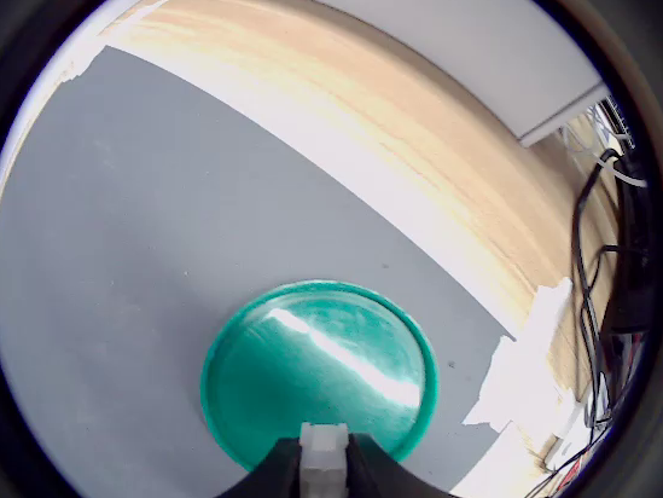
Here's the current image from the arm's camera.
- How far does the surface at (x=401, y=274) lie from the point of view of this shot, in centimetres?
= 12.4
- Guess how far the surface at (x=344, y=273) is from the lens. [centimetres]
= 12.1
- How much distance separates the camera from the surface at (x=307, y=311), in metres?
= 0.114
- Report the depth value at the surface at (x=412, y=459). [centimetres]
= 11.2
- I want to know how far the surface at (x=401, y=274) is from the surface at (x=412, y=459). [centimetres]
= 8.1
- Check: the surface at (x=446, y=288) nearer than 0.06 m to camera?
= No
